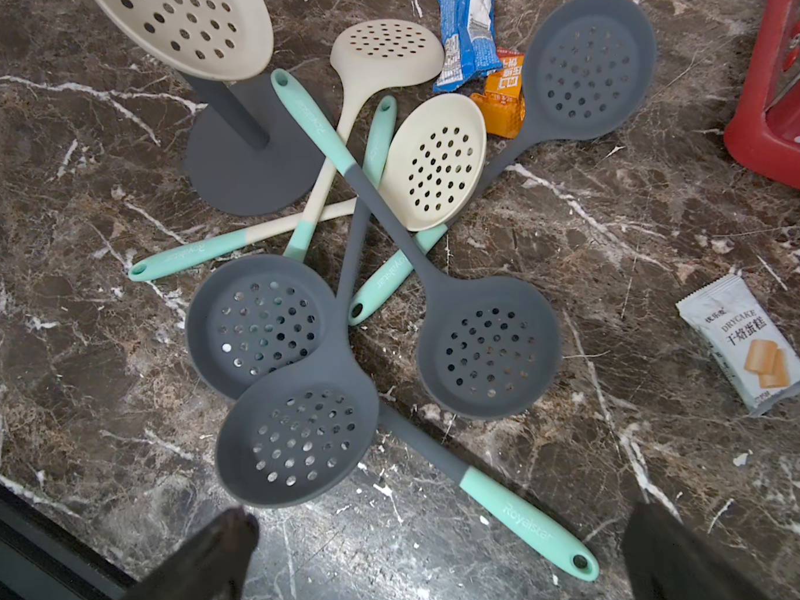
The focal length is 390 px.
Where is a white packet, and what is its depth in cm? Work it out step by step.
Pixel: (745, 343)
Opposite edges: (717, 363), (773, 323)
Apparent size = sqrt((773 - 717)^2 + (363 - 323)^2) = 69 px
Actual size ≈ 4.7 cm
Depth = focal length * actual size / apparent size = 390 * 4.7 / 69 = 26.6 cm
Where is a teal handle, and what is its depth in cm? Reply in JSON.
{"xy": [524, 520], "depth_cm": 25.8}
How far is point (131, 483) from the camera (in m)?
0.298
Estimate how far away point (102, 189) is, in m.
0.365
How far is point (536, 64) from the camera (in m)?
0.338
